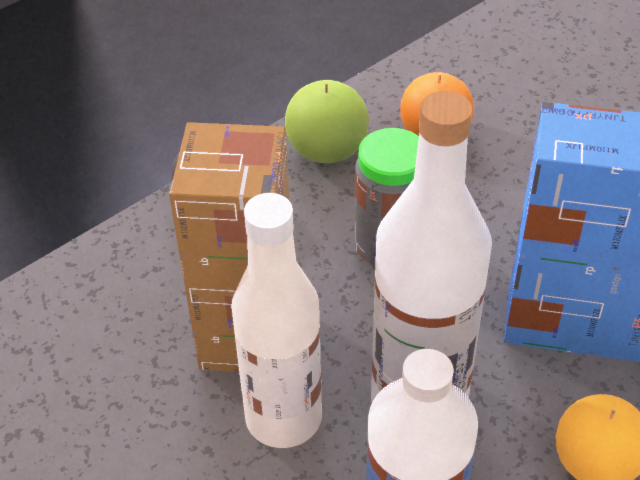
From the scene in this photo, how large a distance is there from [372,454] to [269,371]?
101mm

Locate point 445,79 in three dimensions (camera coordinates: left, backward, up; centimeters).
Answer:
(-11.7, -101.7, 15.0)

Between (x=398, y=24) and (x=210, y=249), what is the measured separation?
1927 millimetres

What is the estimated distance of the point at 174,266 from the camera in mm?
952

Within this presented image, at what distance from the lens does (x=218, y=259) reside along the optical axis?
0.773m

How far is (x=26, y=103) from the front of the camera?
95.73 inches

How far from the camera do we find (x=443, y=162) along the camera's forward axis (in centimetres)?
64.6

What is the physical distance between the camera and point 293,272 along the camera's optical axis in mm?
710

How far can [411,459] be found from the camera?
2.190ft

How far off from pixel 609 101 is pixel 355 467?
1.603 feet

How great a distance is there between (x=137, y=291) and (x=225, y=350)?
12.2cm

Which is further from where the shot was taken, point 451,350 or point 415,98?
point 415,98

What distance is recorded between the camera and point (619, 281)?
81.0 centimetres

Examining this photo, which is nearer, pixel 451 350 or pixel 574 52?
pixel 451 350

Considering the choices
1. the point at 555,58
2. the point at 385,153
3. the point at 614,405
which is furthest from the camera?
the point at 555,58

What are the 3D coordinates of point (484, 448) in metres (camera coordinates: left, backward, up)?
(-0.125, -0.825, -0.158)

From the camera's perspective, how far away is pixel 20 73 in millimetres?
2502
